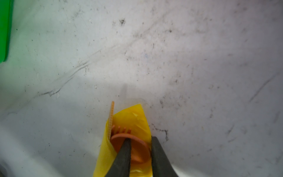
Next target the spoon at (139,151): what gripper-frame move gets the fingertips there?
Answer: Estimate: 0.1cm to the right, 0.0cm down and 0.8cm back.
